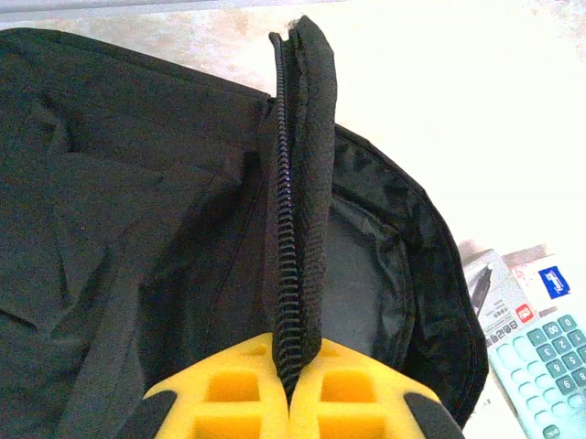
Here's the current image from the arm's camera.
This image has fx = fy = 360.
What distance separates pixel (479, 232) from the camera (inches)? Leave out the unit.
17.0
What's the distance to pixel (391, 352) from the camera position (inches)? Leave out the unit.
12.2
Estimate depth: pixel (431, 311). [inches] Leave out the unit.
11.6
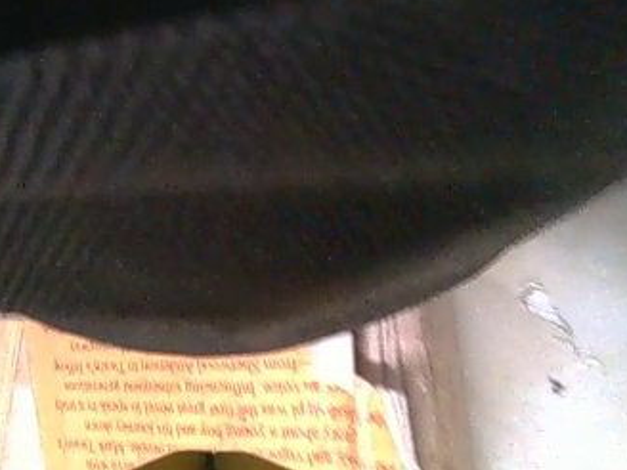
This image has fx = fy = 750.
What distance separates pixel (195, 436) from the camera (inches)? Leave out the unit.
6.8
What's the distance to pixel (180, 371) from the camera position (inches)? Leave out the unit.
6.7
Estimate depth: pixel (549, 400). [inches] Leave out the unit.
6.6
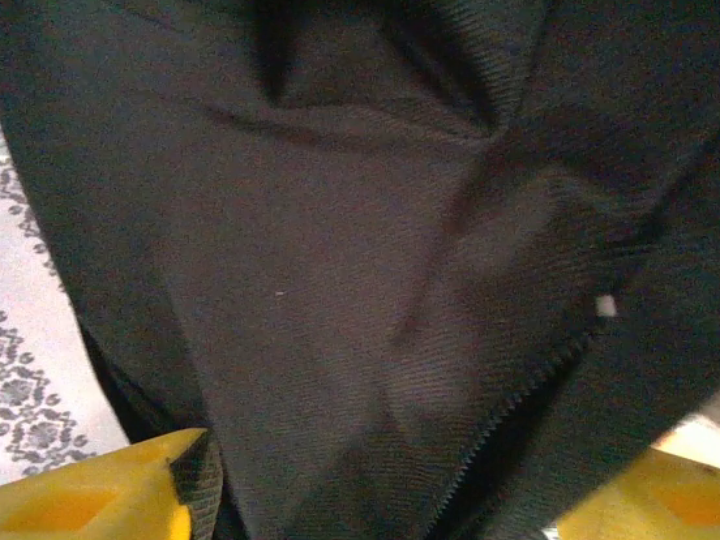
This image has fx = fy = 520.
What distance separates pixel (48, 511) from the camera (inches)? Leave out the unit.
2.8
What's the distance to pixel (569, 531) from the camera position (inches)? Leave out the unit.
3.3
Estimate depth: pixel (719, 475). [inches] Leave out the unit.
2.8
